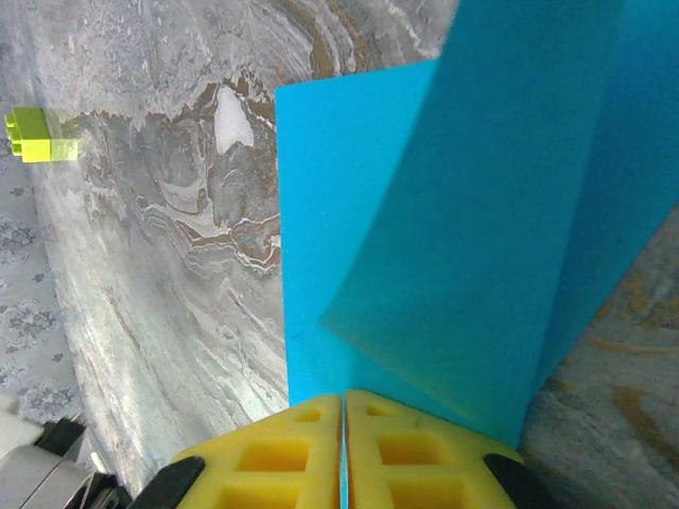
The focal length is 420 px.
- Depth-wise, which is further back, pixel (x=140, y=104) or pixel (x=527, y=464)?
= pixel (x=140, y=104)
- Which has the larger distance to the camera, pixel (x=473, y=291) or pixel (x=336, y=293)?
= pixel (x=336, y=293)
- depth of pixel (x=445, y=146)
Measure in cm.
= 6.4
